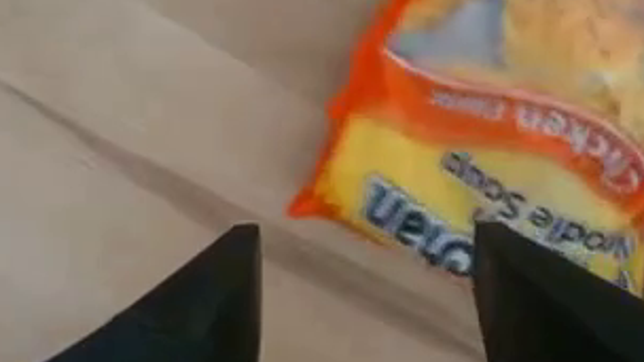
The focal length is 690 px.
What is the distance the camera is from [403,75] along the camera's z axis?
0.207 metres

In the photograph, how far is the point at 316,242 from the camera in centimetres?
24.1

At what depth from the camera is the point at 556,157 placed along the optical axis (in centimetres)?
20.6

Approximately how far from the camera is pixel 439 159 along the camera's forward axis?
20.9 centimetres

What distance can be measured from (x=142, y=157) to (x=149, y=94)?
0.022 m

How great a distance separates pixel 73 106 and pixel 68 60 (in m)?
0.016

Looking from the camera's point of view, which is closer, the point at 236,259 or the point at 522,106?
the point at 236,259

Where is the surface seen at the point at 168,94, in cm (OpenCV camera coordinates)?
(-5.1, -2.9, 22.7)

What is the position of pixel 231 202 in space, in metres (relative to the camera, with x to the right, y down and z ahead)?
(-0.031, 0.007, 0.236)

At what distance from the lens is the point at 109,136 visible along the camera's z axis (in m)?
0.229

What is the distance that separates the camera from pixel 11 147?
22.8 cm

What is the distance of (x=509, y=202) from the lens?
8.18 inches

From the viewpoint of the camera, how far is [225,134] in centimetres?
23.1

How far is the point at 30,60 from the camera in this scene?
222mm

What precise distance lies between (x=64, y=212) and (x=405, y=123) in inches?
4.72

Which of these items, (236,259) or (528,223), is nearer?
(236,259)

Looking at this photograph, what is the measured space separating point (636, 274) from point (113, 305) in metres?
0.173

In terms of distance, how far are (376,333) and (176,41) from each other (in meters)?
0.123

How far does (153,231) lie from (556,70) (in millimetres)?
142

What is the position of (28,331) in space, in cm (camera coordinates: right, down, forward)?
(-10.4, 5.3, 24.4)
